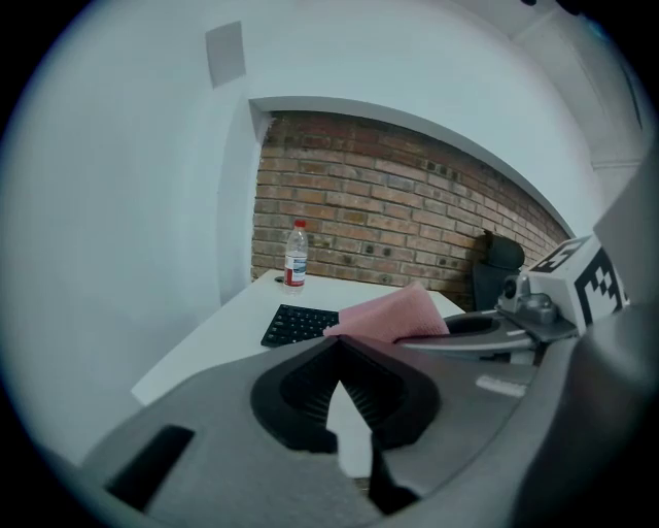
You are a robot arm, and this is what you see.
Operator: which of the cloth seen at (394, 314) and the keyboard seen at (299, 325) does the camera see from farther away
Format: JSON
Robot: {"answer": "keyboard"}
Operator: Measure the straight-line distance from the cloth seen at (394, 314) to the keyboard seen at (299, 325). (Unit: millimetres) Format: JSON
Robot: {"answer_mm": 236}
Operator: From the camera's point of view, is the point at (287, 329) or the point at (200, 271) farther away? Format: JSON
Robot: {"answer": "point at (200, 271)"}
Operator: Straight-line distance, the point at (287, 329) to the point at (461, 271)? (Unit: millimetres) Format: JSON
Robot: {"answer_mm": 839}
